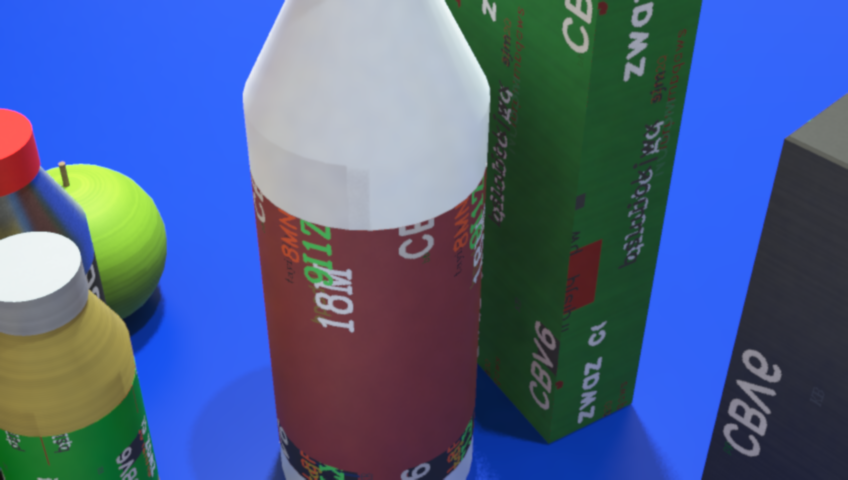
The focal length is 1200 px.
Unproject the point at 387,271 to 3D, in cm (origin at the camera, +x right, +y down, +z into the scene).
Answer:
(-1.0, 0.9, 33.2)

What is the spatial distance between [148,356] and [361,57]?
21.1 centimetres

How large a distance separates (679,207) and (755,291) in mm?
228

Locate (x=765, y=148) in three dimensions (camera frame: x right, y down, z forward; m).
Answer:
(0.165, -0.044, 0.578)

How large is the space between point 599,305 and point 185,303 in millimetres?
181

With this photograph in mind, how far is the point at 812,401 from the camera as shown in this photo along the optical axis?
0.321 meters

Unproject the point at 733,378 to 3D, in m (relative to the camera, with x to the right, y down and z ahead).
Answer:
(0.088, 0.039, 0.339)

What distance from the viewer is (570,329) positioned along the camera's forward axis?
15.75 inches

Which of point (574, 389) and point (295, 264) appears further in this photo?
point (574, 389)

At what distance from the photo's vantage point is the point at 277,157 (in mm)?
317

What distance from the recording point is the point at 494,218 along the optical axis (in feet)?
1.353

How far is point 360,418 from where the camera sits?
0.371 meters

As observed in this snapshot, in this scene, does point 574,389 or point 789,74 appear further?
point 789,74

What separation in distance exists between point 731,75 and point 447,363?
0.327m

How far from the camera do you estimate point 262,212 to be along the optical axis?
0.340 metres

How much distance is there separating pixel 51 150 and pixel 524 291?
274 millimetres

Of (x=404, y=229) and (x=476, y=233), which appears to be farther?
(x=476, y=233)

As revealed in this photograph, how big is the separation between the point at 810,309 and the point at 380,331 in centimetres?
11.9

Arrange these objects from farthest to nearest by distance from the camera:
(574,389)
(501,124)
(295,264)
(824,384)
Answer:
(574,389), (501,124), (295,264), (824,384)

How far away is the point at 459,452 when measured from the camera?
0.405 metres

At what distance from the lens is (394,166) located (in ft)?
1.015

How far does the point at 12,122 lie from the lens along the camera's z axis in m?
0.370

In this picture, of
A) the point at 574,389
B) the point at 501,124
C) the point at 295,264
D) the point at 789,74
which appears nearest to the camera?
the point at 295,264
